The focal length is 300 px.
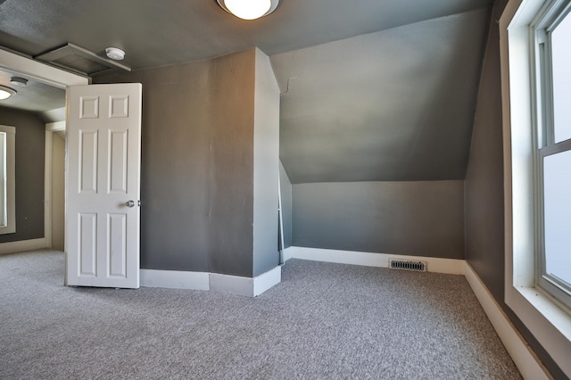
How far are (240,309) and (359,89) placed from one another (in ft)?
7.49

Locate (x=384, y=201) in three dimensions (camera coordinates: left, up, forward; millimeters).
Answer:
(-1268, -142, 3764)

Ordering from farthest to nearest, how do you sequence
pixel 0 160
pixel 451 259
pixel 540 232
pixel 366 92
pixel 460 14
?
1. pixel 0 160
2. pixel 451 259
3. pixel 366 92
4. pixel 460 14
5. pixel 540 232

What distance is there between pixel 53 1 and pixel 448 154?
367 cm

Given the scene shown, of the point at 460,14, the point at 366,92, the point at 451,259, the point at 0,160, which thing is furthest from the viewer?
the point at 0,160

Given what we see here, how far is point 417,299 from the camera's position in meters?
2.60

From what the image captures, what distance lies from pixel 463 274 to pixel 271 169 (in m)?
2.49

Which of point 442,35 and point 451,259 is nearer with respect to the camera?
point 442,35

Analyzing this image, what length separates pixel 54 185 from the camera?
5.21 metres

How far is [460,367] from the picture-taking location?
1.61 metres

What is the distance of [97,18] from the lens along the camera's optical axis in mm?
2205

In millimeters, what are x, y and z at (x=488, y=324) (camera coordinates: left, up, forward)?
(-1435, -950, 2088)

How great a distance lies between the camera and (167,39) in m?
2.52

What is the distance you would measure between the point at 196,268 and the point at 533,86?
2918 mm

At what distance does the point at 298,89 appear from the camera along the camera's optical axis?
3053 millimetres

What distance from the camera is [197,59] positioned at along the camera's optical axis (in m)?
2.92

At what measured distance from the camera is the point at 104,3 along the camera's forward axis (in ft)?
6.65

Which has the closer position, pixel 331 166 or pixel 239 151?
pixel 239 151

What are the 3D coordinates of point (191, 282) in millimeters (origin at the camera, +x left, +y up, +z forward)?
(932, -915, 2924)

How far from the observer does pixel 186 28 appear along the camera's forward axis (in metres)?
2.34

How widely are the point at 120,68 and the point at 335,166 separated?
8.65ft

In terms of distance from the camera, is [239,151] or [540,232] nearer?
[540,232]

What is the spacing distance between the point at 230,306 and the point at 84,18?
2496 mm
